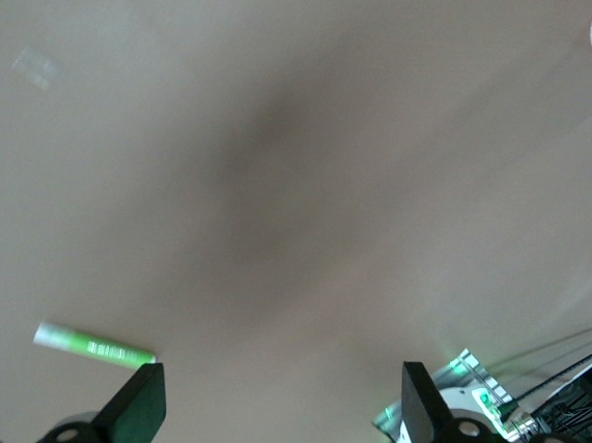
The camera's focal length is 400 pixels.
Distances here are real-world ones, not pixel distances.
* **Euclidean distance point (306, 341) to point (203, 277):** 0.169 meters
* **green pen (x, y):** (92, 346)
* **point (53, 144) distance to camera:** 0.372 meters
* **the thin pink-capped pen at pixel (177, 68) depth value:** Not found
